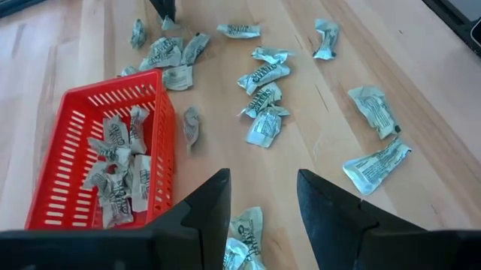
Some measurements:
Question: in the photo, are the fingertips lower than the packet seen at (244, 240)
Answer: no

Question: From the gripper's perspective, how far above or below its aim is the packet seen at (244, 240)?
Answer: down 9.3 centimeters

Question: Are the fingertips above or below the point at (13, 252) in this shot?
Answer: above

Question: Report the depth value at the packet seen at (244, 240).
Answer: 20.0 centimeters

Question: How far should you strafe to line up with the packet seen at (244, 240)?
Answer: left 0.9 centimeters

